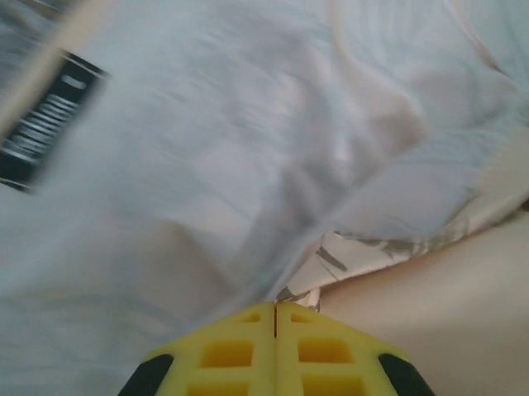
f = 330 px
Give the sideways, vertical and forward/back distances from the fingertips to the t-shirt at pixel (248, 165). Report lengths in cm.
left: 1.0 centimetres, up: 2.7 centimetres, forward: 5.5 centimetres
How far is the dark neck label at pixel (41, 132) from where the fingertips are in cm?
approximately 10.0 centimetres
